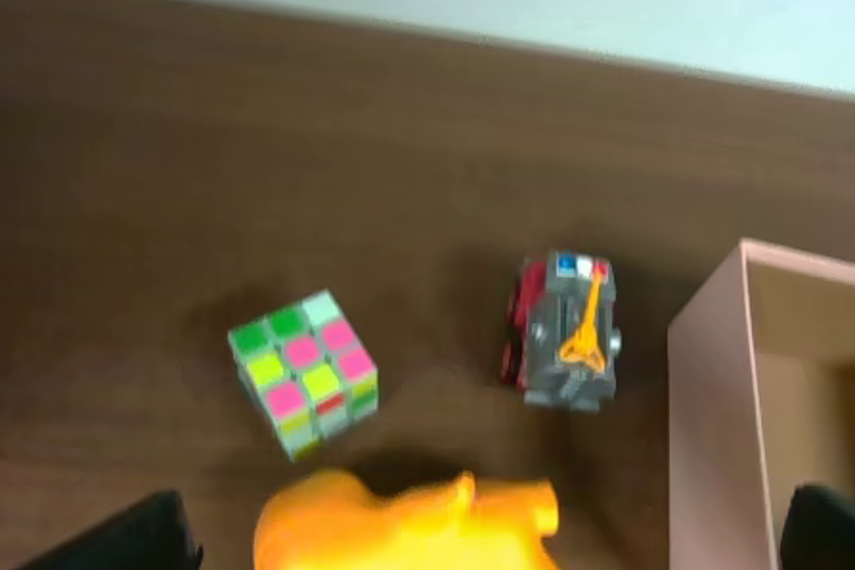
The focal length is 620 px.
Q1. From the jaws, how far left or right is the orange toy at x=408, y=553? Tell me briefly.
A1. About 1.5 inches to the left, I think.

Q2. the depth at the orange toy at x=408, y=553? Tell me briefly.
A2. Estimated at 10.5 inches.

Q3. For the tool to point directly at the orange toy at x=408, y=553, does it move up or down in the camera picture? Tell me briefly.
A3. Go down.

